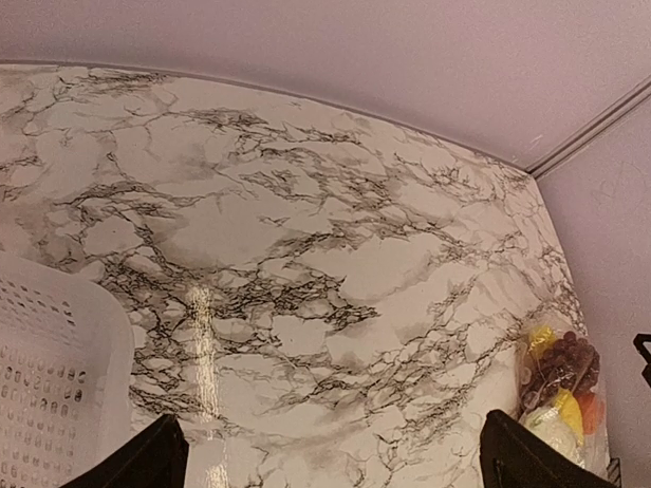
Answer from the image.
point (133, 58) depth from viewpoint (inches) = 15.5
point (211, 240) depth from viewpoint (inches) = 13.5
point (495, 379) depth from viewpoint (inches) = 16.9
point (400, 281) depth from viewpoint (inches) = 16.8
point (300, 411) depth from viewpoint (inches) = 12.1
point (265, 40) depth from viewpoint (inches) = 16.6
